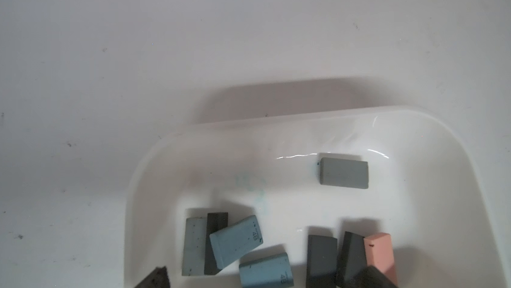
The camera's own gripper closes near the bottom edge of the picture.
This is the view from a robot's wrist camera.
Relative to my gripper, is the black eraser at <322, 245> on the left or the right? right
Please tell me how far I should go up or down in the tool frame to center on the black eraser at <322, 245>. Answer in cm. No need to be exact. down by 6
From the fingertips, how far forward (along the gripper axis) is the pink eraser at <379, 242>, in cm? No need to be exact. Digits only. 7
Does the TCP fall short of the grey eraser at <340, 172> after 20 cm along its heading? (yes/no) No
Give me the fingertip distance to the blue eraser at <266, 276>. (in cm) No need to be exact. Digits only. 9
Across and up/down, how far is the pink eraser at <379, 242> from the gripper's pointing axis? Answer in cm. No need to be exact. right by 10 and down by 5
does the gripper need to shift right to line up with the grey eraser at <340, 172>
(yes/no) Yes
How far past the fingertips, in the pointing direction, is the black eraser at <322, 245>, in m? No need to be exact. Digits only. 0.07
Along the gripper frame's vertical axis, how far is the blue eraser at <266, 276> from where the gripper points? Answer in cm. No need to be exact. down by 7
